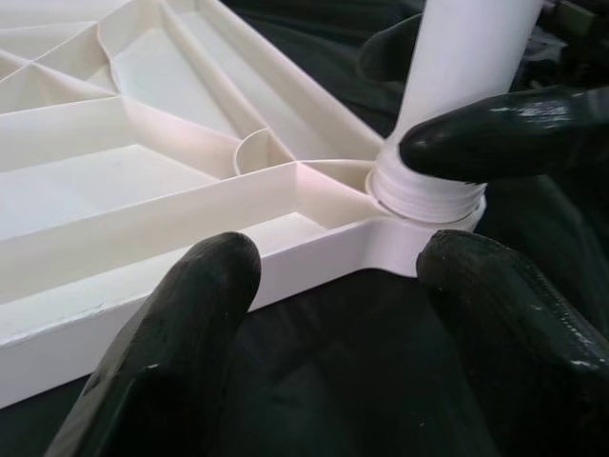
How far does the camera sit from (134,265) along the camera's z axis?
111 millimetres

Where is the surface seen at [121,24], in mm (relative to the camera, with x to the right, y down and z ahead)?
(-106, -120, 221)

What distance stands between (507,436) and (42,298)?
0.11 m

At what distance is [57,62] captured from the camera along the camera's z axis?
0.17 metres

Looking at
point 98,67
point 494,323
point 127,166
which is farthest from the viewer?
point 98,67

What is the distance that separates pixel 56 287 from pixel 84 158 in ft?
0.20

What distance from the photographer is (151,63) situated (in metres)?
0.21

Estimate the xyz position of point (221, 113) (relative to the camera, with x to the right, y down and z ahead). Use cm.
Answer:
(-3.6, -5.2, 17.1)

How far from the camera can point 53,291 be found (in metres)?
0.10

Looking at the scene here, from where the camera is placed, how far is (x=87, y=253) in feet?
0.33

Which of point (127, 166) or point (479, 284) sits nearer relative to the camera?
point (479, 284)

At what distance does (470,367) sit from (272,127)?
4.99 inches

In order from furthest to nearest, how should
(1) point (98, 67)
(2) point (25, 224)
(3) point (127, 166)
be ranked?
(1) point (98, 67) → (3) point (127, 166) → (2) point (25, 224)

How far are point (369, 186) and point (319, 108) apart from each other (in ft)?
0.18

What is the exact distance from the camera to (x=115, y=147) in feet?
0.49

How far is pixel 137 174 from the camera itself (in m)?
0.14

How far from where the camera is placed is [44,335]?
7.1 cm

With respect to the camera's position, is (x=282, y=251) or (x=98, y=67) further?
(x=98, y=67)

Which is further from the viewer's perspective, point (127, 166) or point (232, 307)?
point (127, 166)

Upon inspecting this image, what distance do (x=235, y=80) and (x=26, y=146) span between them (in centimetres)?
10.1

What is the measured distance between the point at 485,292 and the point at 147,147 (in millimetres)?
133

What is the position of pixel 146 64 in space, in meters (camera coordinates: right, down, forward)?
(-0.085, -0.090, 0.207)

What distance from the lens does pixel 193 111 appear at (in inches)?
6.84
